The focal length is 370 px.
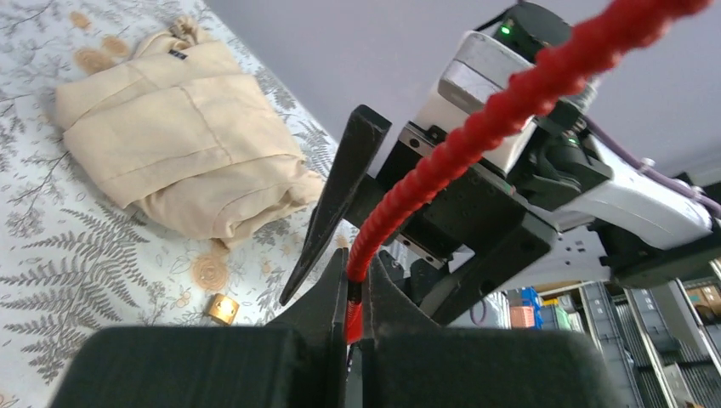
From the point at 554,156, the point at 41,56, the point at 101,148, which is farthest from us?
the point at 41,56

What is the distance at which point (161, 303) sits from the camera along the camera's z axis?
1.189ft

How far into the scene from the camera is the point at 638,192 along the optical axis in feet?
1.055

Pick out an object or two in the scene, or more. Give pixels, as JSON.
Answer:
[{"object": "long red cable", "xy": [477, 137]}]

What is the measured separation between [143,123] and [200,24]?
0.270 meters

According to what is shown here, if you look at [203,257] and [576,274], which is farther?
[576,274]

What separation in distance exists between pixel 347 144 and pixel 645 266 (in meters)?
0.401

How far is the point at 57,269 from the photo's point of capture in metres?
0.309

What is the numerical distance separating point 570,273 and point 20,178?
1.925ft

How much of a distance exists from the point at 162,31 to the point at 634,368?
4.170 m

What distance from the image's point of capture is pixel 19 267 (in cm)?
29.2

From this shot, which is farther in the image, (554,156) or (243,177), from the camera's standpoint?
(243,177)

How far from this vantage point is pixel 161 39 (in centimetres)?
46.6

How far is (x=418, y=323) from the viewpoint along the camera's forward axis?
3.06 inches

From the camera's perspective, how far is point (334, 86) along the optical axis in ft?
2.294

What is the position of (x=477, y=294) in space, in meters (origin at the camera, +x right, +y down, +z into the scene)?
(0.064, 0.049, 0.204)

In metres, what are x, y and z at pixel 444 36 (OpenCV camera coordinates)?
(0.137, -0.287, 0.610)

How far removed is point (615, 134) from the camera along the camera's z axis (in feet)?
2.127
